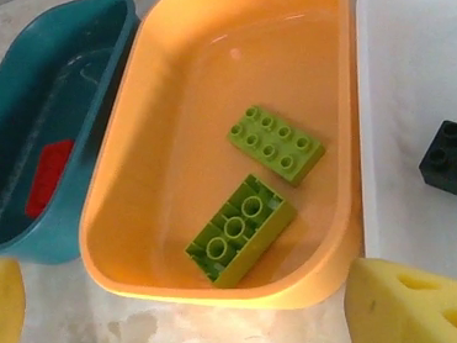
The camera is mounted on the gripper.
Operator: A card covers exactly one half of the image, right or left. Which half must it be if the part of the teal tray near x=49, y=94 is hidden? Answer in JSON.
Robot: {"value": "left"}
Operator: Would the centre of the photo get closer to the teal tray near x=49, y=94 if the teal tray near x=49, y=94 were nudged slightly rightward? Answer in JSON.
Robot: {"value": "yes"}
